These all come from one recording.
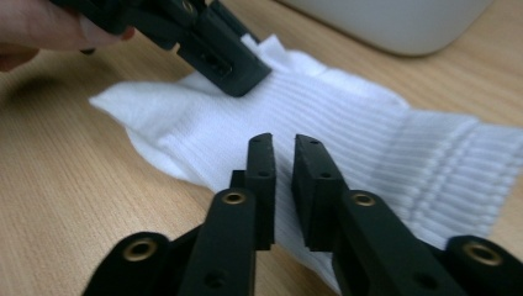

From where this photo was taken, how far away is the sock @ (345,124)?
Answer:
0.119 m.
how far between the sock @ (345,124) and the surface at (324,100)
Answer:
0.016 m.
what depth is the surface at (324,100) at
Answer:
0.126 m.
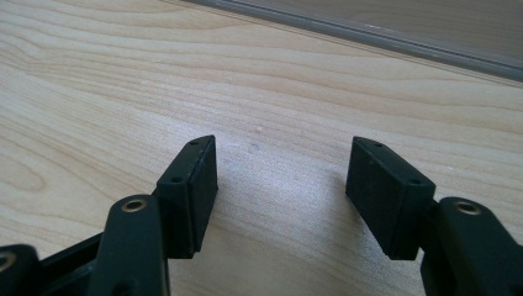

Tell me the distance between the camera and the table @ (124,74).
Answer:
0.140 m.
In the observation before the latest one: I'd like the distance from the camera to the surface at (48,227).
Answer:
0.121 m.
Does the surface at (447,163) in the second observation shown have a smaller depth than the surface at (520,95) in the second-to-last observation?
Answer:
Yes.
